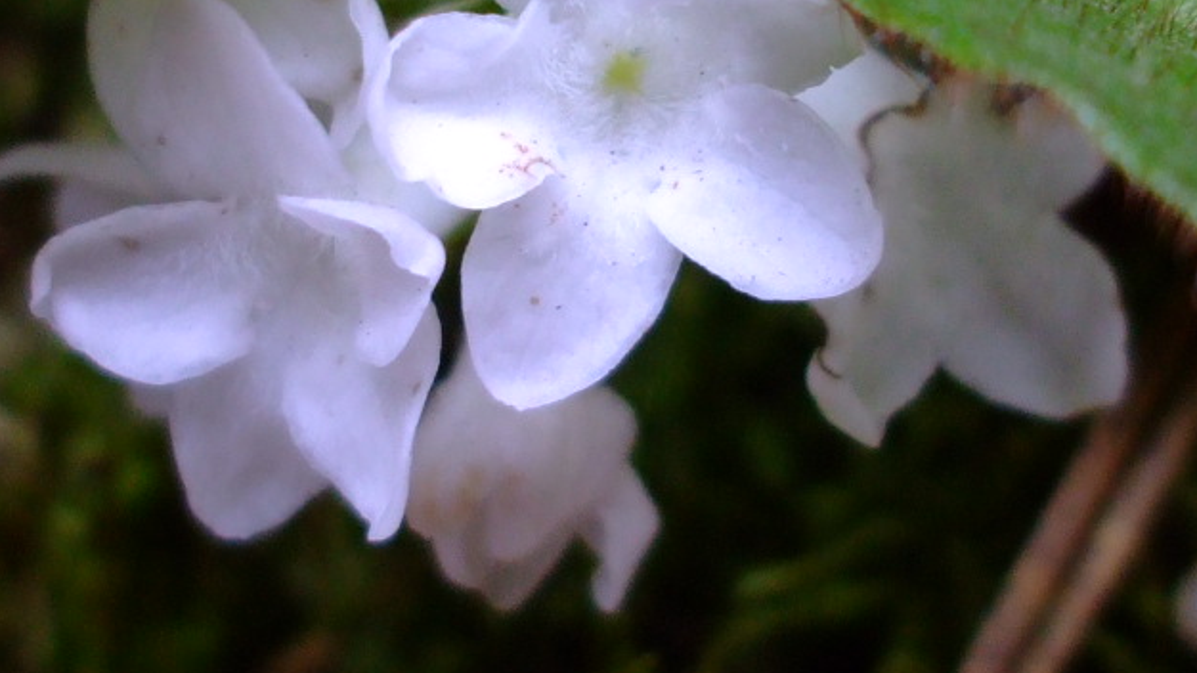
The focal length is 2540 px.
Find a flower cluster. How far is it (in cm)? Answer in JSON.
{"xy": [507, 155], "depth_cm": 6.4}
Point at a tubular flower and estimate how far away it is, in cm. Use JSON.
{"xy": [618, 109], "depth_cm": 6.5}
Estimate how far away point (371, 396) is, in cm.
6.6
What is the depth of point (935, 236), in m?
0.071
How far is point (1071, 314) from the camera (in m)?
0.072
